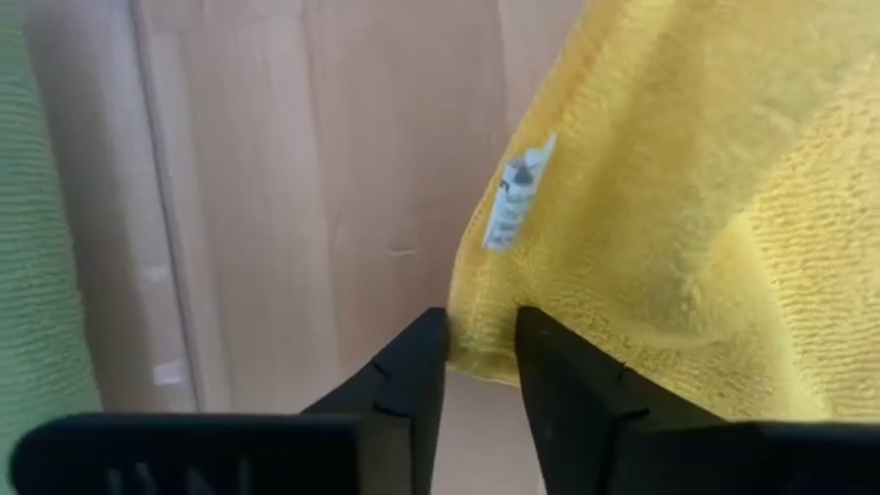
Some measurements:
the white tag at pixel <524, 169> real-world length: 0.023 m
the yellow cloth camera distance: 0.089 m
